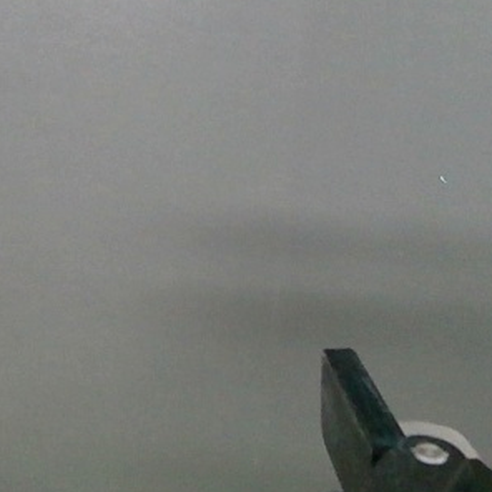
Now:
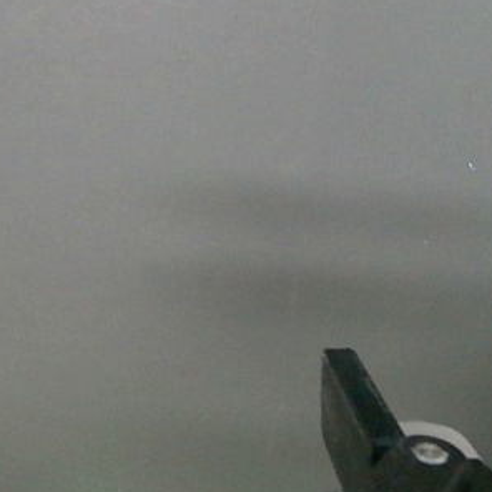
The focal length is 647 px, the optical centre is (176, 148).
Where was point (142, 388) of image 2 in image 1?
[128, 403]
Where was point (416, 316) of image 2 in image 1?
[395, 327]
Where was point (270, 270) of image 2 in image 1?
[251, 283]
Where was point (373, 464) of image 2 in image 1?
on the gripper
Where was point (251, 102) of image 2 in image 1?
[230, 120]
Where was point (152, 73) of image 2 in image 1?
[133, 94]
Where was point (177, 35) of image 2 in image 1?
[157, 57]
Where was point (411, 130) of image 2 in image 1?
[384, 146]
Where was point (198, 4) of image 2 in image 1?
[177, 27]
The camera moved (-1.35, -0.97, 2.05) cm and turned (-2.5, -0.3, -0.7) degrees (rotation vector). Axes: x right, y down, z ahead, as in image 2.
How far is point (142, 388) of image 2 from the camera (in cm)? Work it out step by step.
Same point in image 1: (128, 403)
Lens distortion: small
Without the rotation = (128, 403) rotated by (2.5, 0.3, 0.7) degrees = (129, 370)
Disparity in y = 370 − 388 = -18 px
Pixels from centre = 370 − 148 = 222 px
Depth = (focal length × move down − pixels from centre × move ahead) ÷ disparity = (647 × (-0.97) − 222 × 2.05) ÷ (-18) = (-627.59 − 455.1) ÷ (-18) = -1082.69 ÷ (-18) = 60.1 cm
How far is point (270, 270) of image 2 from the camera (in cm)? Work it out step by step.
Same point in image 1: (251, 283)
Lens distortion: small
Without the rotation = (251, 283) rotated by (2.5, 0.3, 0.7) degrees = (252, 255)
Disparity in x = 252 − 270 = -18 px
Pixels from centre = 252 − 176 = 76 px
Depth = (focal length × move right − pixels from centre × move ahead) ÷ disparity = (647 × (-1.35) − 76 × 2.05) ÷ (-18) = (-873.45 − 155.8) ÷ (-18) = -1029.25 ÷ (-18) = 57.2 cm
